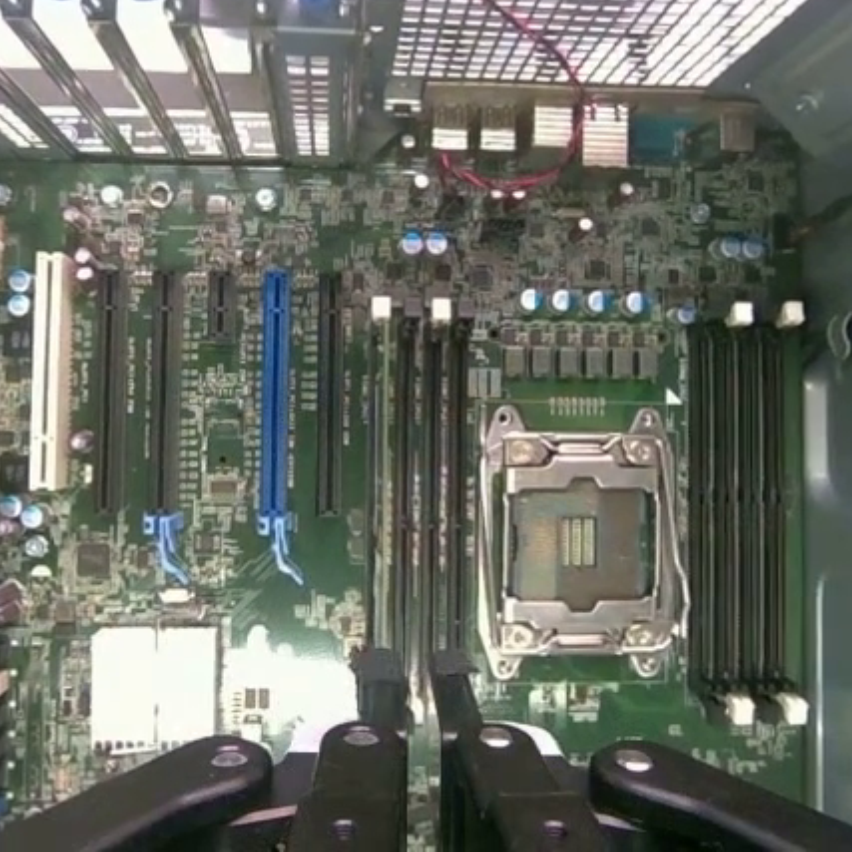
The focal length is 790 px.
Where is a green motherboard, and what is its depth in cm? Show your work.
Pixel: (302, 352)
Endpoints: (1, 481), (719, 466)
Apparent size = √((719 - 1)² + (481 - 466)²) = 718 px
Real size ≈ 27.4 cm
Depth = focal length × real size / apparent size = 790 × 27.4 / 718 = 30.1 cm
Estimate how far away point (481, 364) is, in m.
0.305
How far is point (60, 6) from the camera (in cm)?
19.4
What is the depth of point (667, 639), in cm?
30.0
